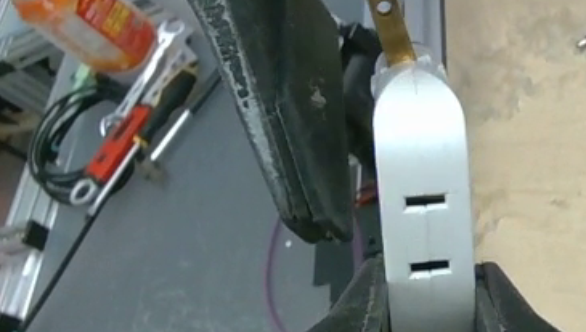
Point (58, 143) sits 95 cm from the camera.
Point (68, 79) sits 102 cm from the camera.
Point (113, 199) sits 85 cm from the camera.
Point (85, 281) sits 81 cm from the camera.
Point (116, 159) sits 83 cm from the camera.
Point (561, 244) sits 51 cm from the camera.
